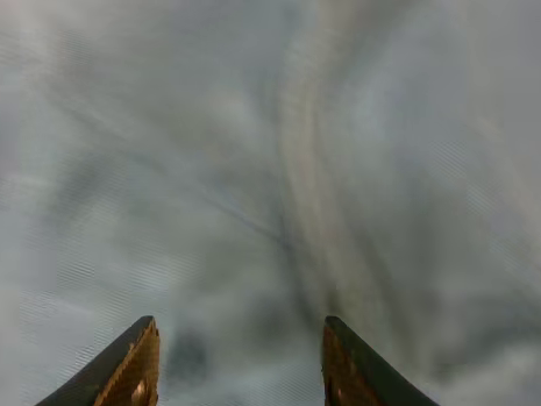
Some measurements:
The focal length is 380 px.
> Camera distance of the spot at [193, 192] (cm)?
13.5 centimetres
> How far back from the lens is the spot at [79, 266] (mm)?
131 millimetres
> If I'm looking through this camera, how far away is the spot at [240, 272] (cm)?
14.2 centimetres
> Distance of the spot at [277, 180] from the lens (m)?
0.141 metres
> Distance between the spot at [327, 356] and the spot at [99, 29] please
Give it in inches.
4.9 inches
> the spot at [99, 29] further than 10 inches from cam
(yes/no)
No
